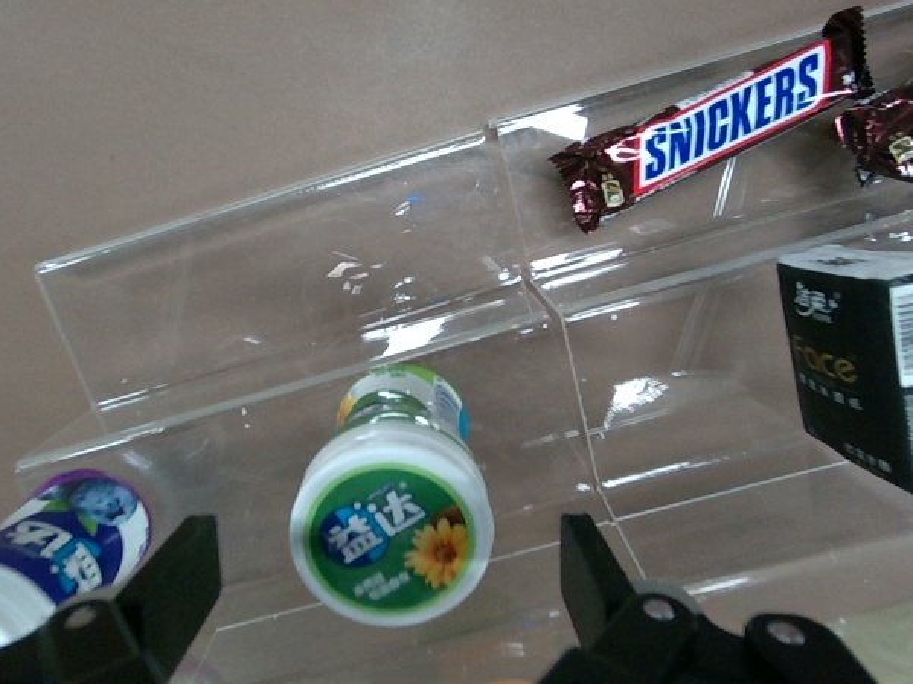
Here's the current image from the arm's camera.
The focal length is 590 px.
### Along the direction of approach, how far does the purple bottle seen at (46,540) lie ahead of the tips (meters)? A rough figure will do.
0.04

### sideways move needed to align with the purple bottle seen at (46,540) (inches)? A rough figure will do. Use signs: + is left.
5

